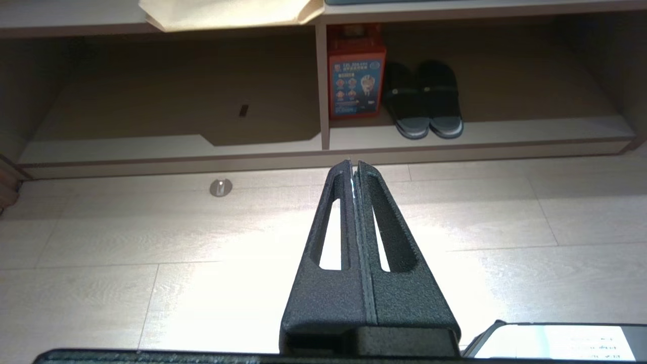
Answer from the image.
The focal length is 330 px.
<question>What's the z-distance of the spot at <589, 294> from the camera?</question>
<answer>68.6 cm</answer>
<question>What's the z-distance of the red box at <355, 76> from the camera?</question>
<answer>77.2 cm</answer>
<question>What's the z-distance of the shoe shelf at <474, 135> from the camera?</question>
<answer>83.3 cm</answer>
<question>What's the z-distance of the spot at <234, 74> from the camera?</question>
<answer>96.8 cm</answer>
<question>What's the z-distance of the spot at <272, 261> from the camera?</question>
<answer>74.6 cm</answer>
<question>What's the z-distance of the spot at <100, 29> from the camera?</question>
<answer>54.8 cm</answer>
